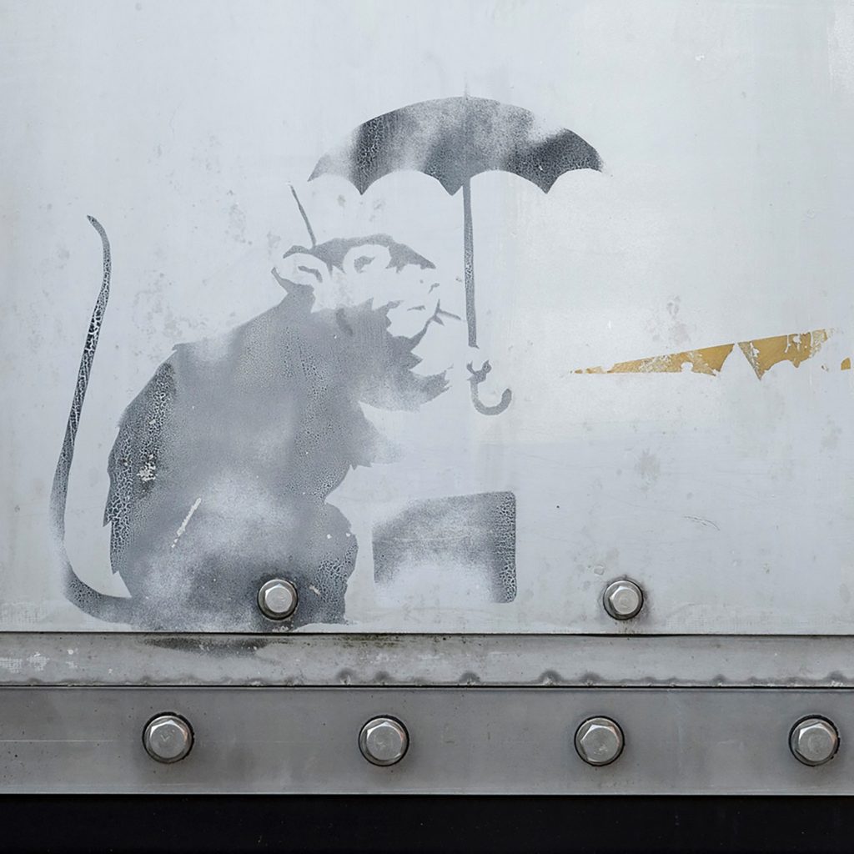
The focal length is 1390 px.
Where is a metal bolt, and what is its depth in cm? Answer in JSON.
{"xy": [168, 738], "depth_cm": 78.4}
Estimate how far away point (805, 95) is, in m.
0.800
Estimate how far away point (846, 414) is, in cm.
79.4
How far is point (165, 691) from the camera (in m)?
0.791
